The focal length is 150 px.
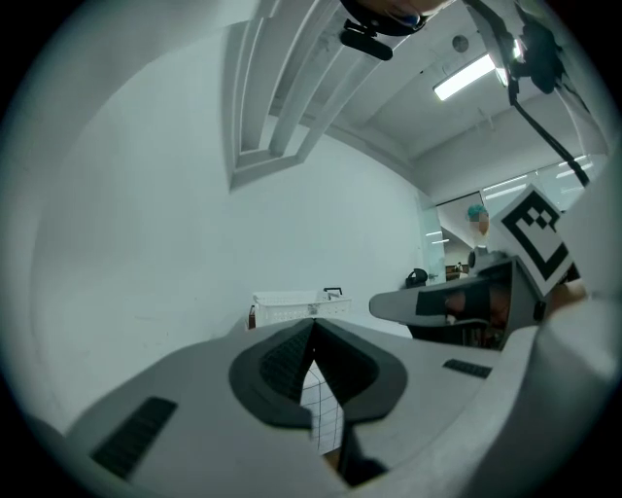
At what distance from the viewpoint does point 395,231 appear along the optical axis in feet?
5.203

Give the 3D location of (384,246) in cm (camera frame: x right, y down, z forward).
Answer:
(76.1, -1.7, 145.8)

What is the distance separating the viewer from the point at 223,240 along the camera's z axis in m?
0.846

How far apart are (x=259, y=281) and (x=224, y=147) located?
775 mm

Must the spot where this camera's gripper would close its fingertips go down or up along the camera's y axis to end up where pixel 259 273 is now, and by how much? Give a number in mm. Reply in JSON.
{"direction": "down", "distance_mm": 114}

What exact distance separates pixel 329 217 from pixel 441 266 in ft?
7.878

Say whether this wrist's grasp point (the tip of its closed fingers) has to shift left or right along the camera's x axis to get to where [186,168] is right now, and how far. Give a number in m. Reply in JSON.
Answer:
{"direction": "left", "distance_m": 0.330}

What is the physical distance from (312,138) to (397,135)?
2.188 m

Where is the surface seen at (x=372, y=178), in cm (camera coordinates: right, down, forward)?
(71.1, -82.3, 156.3)

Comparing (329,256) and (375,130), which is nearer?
(329,256)

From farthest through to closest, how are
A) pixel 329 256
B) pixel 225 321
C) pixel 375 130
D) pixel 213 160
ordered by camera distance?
pixel 375 130 > pixel 329 256 > pixel 225 321 > pixel 213 160

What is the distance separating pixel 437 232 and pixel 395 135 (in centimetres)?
191.3

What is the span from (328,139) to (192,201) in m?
1.538

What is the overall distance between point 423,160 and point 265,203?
3.303m

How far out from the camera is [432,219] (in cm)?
218.9

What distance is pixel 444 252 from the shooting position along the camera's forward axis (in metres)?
2.248

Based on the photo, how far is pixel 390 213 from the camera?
1595 mm

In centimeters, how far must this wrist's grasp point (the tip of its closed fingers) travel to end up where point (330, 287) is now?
105.4

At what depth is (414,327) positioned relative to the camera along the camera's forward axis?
95 millimetres

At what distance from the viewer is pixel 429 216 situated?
2.133 m

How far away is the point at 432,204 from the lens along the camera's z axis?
7.534 ft

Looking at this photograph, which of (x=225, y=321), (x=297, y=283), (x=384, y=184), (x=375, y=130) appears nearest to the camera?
(x=225, y=321)

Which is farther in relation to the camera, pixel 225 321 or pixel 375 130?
pixel 375 130

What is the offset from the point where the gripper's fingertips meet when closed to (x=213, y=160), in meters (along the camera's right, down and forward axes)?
(-0.381, -0.387, 0.333)

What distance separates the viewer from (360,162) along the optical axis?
1.518 m

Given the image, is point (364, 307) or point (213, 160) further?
point (364, 307)

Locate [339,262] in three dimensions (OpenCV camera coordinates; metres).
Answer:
(0.225, 0.115, 1.189)
